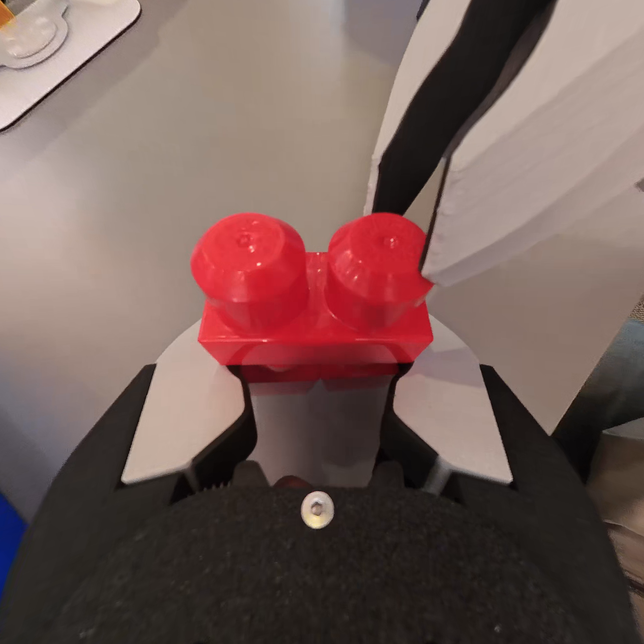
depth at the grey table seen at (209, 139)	0.241 meters.
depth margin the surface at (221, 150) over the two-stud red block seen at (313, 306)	0.162 meters.
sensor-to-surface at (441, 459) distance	0.061 meters.
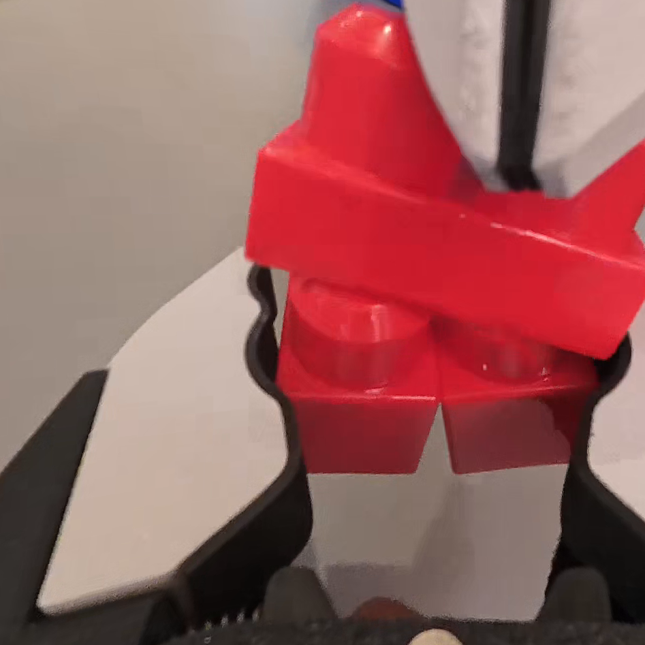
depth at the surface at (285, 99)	0.352 meters.
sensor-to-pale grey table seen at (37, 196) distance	0.292 meters.
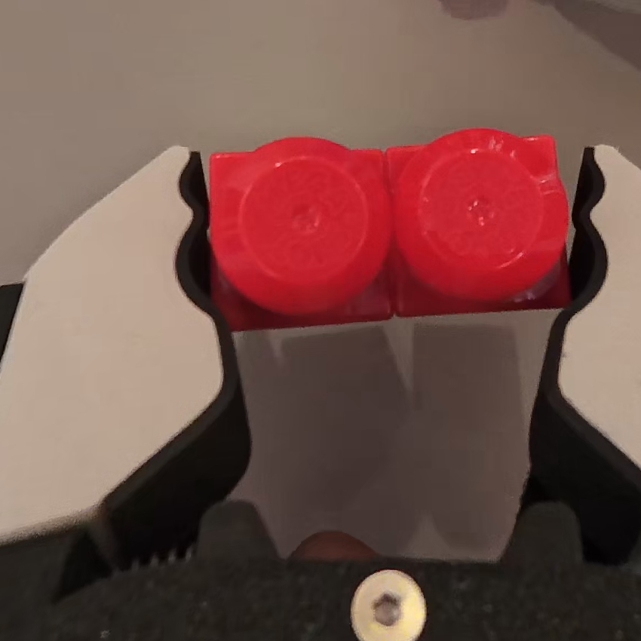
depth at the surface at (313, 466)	0.190 meters.
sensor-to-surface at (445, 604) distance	0.055 meters.
